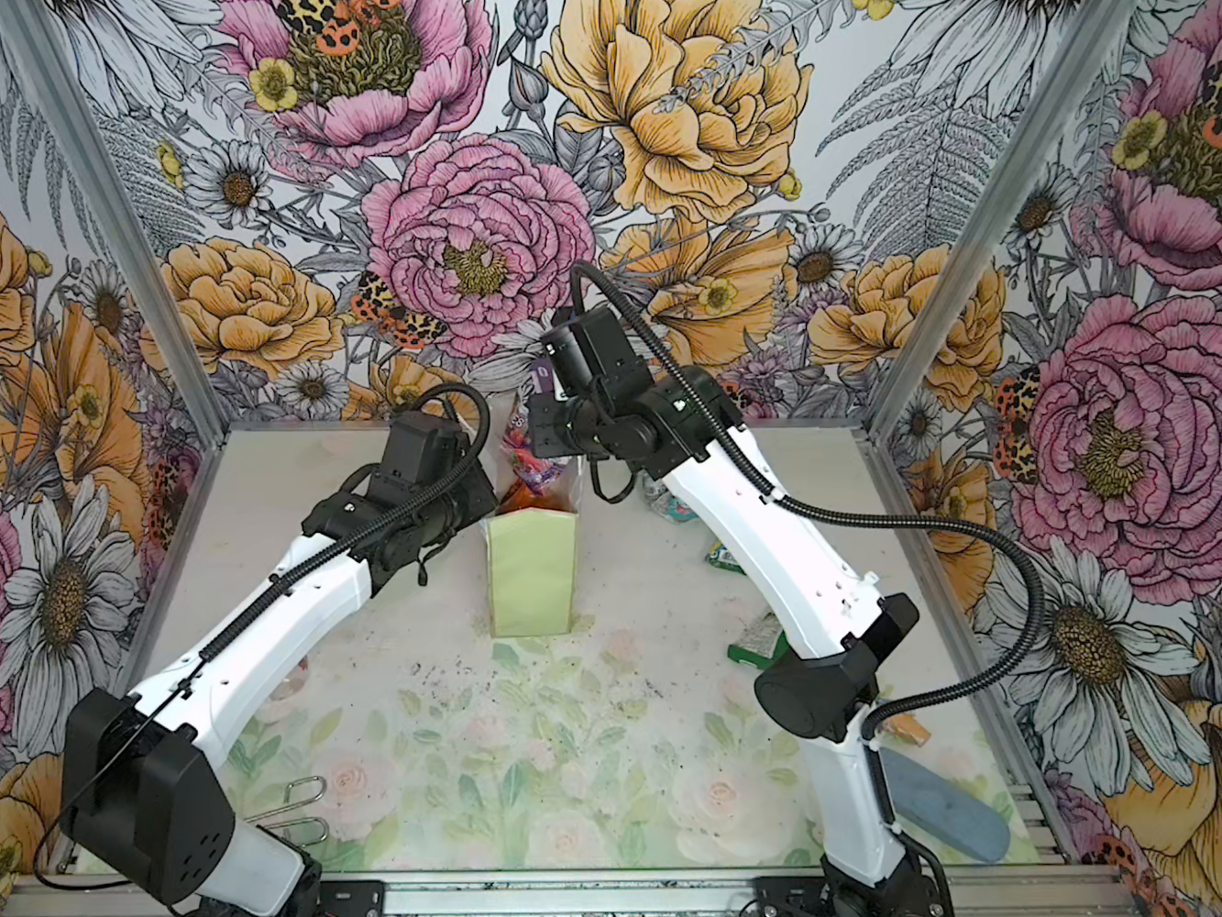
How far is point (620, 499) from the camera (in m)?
0.62
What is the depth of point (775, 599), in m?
0.54
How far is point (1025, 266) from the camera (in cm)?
92.4
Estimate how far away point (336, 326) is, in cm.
112.1
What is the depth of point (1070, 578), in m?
0.86
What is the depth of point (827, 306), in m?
1.10
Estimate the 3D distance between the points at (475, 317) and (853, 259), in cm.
57.5
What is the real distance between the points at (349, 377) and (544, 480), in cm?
54.7
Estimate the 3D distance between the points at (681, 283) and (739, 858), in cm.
78.6
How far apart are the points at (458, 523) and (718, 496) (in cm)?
28.4
